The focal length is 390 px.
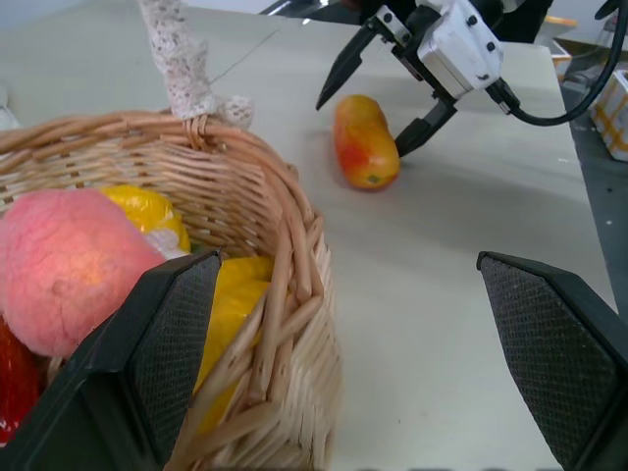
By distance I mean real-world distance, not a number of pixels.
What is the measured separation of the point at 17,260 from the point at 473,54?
0.824 feet

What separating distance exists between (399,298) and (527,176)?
0.184 m

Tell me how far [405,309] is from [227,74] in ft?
1.256

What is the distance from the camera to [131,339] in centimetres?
6.3

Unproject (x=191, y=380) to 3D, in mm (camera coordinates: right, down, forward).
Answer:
(-27, 32, 86)

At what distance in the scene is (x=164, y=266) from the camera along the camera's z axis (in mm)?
88

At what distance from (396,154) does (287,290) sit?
0.705 ft

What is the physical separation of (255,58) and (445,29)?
34.5 cm

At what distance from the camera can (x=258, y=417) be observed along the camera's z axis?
0.286 ft

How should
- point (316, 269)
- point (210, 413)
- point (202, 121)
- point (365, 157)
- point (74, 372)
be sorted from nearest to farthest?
point (74, 372) < point (210, 413) < point (316, 269) < point (202, 121) < point (365, 157)

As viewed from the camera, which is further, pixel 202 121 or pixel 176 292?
pixel 202 121

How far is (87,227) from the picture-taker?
142 mm

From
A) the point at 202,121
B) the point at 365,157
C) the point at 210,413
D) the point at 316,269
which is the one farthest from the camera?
the point at 365,157

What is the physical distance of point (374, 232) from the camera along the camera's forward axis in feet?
0.901

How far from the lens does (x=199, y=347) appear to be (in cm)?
9.1

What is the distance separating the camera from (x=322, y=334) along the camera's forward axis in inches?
4.83

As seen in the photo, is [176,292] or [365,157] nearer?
[176,292]

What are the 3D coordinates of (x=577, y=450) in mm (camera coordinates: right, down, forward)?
(45, 36, 65)

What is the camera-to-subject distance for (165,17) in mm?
156

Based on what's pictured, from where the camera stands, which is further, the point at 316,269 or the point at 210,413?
the point at 316,269

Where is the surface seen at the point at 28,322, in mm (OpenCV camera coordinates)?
(-100, 30, 135)

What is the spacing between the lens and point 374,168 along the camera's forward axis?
290 millimetres

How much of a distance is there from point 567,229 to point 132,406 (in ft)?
1.014
